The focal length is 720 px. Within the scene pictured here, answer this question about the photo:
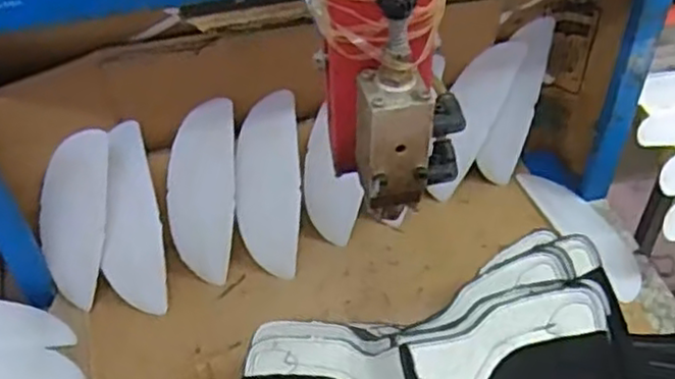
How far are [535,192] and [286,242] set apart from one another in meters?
0.31

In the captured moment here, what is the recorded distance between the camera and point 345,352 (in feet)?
1.89

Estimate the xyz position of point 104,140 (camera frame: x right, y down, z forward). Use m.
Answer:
(-0.222, -0.047, 0.689)

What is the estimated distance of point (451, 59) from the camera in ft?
2.45

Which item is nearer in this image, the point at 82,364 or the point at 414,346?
the point at 414,346

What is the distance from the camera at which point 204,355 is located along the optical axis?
2.314 feet

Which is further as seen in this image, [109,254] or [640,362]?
[109,254]

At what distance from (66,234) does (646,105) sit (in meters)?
0.67

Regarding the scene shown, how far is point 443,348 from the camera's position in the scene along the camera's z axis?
526mm

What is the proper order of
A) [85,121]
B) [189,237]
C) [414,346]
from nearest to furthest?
1. [414,346]
2. [85,121]
3. [189,237]

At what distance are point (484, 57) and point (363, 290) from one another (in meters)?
0.28

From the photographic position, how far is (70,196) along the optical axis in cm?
70.7

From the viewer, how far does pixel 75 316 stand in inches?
29.81

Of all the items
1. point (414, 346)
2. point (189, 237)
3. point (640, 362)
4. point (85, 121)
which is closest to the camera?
point (414, 346)

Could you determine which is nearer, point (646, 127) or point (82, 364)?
point (82, 364)

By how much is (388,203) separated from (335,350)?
0.19 m

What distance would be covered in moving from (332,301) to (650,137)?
0.41 m

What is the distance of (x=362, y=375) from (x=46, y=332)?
0.35m

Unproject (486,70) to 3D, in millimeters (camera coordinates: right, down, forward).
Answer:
(163, -130, 790)

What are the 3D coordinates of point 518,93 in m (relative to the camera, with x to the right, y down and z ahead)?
(0.203, -0.108, 0.811)

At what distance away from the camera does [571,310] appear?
53.3cm

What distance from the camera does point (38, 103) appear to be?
0.65 m

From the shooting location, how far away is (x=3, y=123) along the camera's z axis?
2.104ft
